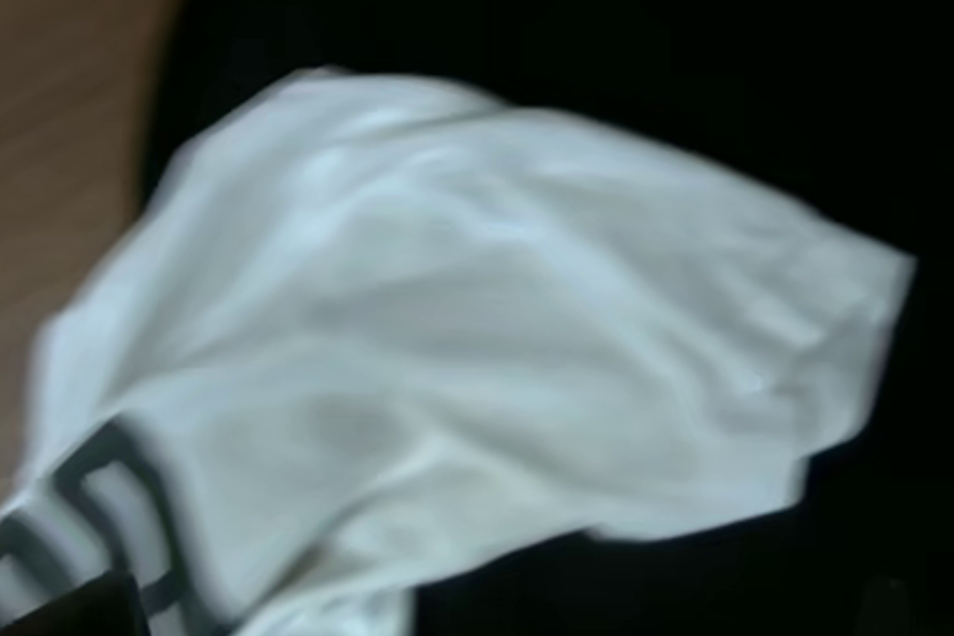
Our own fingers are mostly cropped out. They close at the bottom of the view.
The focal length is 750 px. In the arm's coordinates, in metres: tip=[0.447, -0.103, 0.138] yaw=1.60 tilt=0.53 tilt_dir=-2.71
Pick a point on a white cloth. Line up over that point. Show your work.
White cloth: pixel (460, 330)
Going straight down, the gripper lands at: (620, 475)
Offset right in the image: about -0.050 m
Offset up in the image: about 0.044 m
Image right, in the arm's axes = (cos(yaw), sin(yaw)) = (cos(1.60), sin(1.60)) = (-0.029, 1.000)
Image up, in the arm's axes = (-sin(yaw), cos(yaw)) = (-1.000, -0.029)
Move = offset right * image right + offset up * image up = -0.050 * (-0.029, 1.000) + 0.044 * (-1.000, -0.029) = (-0.043, -0.051) m
Target = tip + move = (0.447, -0.103) + (-0.043, -0.051) = (0.404, -0.154) m
Length of the move = sqrt((-0.043)^2 + (-0.051)^2) = 0.067 m
Lined up before moving (within 0.02 m)? 0.067 >= 0.02, so no
